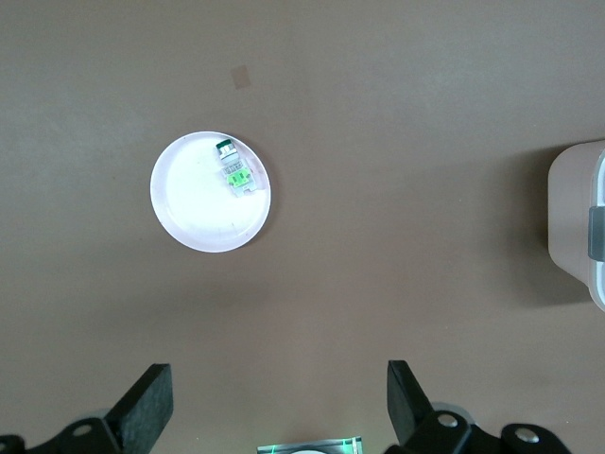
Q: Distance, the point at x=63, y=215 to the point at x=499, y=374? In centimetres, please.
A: roughly 78.0 cm
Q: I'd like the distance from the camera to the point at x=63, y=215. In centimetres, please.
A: roughly 58.8 cm
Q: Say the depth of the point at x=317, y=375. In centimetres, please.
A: roughly 64.2 cm
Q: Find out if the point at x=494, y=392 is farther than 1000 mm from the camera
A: no
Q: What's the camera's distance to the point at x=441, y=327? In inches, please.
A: roughly 24.2 in
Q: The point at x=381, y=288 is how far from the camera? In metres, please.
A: roughly 0.602 m
